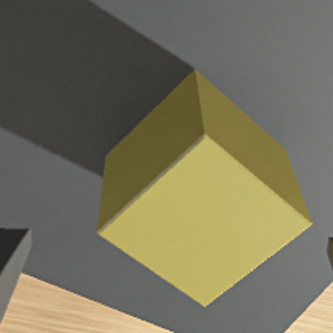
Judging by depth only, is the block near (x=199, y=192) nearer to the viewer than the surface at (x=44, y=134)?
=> Yep
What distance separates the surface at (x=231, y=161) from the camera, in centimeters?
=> 18.3cm
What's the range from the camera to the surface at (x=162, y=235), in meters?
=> 0.197m
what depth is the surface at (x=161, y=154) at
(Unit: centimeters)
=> 19.5cm
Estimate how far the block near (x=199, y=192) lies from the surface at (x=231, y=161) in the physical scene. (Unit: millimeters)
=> 15mm
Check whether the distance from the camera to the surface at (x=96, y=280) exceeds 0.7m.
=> Nope
